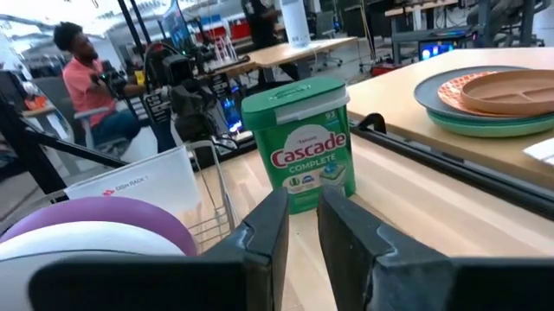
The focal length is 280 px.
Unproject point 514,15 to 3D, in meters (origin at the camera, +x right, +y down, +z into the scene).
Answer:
(2.925, -1.726, 3.407)

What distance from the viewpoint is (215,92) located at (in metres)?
0.618

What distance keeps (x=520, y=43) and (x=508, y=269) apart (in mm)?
4750

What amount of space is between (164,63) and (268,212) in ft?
1.874

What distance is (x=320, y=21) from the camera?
15.020ft

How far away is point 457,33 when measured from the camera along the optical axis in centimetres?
320.1

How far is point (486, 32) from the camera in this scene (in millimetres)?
3180

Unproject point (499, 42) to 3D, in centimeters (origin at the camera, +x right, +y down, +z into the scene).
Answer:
(274.4, -138.6, 339.9)

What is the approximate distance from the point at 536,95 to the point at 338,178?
42.7 cm

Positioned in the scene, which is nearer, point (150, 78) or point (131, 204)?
point (131, 204)

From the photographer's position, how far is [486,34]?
3177mm

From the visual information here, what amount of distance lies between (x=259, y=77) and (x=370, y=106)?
2.174m

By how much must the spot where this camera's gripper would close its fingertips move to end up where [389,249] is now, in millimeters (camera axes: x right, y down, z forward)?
(14, 2, -49)

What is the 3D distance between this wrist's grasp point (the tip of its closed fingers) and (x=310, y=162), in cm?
32.9

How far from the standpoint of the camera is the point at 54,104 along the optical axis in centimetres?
256.1

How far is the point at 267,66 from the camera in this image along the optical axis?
2.261 metres

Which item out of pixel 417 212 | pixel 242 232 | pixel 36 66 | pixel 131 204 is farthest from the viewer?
pixel 36 66

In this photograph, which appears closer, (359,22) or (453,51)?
(453,51)

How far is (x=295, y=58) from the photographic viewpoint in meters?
2.315

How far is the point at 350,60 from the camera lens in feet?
15.217

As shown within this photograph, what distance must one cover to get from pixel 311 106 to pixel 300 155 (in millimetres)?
75

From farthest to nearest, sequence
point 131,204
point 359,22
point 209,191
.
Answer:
point 359,22
point 209,191
point 131,204

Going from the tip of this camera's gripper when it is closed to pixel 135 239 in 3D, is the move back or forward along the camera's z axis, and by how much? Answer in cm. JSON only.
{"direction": "forward", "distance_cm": 13.7}

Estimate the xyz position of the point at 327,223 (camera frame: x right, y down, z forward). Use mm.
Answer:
(18, 23, 97)

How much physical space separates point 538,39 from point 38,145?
523.2 centimetres

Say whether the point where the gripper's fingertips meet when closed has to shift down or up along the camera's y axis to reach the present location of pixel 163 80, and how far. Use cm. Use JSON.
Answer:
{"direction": "up", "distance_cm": 17.4}

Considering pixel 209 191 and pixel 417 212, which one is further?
pixel 209 191
